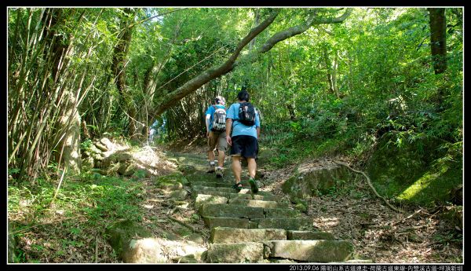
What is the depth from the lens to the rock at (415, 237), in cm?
365.4
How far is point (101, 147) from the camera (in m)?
6.031
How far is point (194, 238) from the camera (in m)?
3.719
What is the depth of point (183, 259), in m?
3.139
